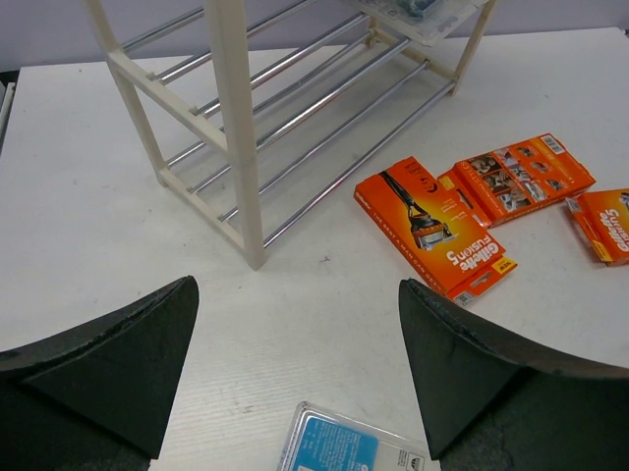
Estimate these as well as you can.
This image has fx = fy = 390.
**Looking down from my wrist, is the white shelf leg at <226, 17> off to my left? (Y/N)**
Y

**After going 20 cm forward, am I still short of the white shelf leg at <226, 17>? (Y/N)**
N

